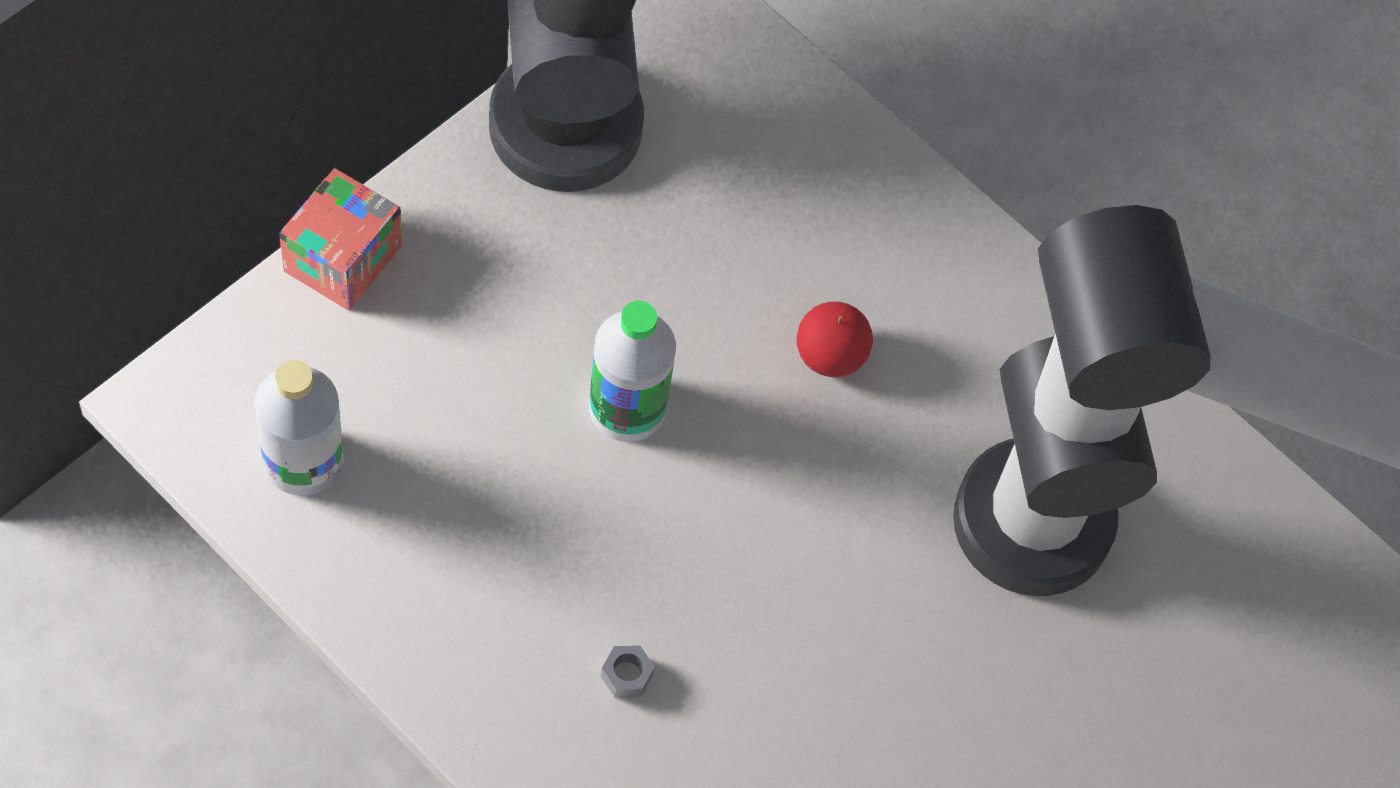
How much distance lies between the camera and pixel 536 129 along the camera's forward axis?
8.100ft

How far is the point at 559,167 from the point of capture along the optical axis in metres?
2.46

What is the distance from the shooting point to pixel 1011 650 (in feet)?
7.62

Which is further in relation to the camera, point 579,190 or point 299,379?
point 579,190

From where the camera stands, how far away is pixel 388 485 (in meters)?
2.35

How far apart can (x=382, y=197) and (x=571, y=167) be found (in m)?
0.18

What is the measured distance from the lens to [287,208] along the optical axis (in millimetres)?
3004

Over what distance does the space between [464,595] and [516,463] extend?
0.434 feet

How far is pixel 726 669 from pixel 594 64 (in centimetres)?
53.0

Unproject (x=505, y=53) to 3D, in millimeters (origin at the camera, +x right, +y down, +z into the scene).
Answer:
(-226, -396, 3146)

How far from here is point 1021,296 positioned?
2482mm

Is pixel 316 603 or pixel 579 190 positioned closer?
pixel 316 603

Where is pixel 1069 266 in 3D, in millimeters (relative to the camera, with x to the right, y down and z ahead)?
(273, -94, 2003)

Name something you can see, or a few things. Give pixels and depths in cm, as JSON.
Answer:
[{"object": "nut", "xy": [631, 657], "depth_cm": 227.8}, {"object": "bottle", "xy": [631, 373], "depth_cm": 227.5}]

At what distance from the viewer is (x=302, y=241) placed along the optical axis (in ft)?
7.76

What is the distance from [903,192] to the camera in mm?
2522

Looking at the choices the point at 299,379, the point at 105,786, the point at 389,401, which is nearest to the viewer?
the point at 299,379

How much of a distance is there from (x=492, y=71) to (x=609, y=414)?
91.4 centimetres
